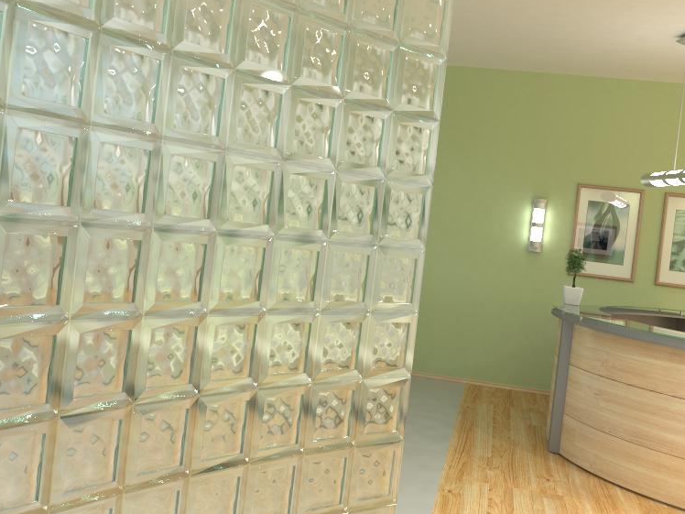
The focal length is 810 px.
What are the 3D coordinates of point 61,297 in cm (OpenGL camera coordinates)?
(-57, -8, -166)

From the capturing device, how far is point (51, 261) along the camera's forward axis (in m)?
1.63

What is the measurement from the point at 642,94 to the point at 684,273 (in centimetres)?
196

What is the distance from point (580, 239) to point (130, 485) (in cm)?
758

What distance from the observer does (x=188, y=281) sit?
6.36 ft

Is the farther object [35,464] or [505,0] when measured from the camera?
[505,0]

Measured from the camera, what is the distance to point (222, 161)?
197cm

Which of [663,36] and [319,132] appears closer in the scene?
[319,132]

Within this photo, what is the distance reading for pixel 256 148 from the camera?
6.73 feet

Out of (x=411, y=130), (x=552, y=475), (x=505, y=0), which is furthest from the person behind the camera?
(x=505, y=0)

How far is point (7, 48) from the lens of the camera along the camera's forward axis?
148 centimetres

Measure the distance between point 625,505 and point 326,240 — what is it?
4.01 m

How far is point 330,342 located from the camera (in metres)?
2.33

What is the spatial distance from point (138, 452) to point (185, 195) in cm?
60

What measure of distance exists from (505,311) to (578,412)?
2.82 meters

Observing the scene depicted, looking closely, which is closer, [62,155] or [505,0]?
[62,155]

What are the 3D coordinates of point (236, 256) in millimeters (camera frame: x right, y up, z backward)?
(-266, 3, -2049)

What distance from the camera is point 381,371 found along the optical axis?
2.47 m

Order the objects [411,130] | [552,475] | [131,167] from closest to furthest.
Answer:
1. [131,167]
2. [411,130]
3. [552,475]

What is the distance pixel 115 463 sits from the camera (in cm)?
184

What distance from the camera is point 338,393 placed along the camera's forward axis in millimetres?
2371

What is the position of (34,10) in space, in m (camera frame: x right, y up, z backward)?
(-0.58, 0.46, -1.52)

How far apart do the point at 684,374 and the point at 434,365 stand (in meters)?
3.95
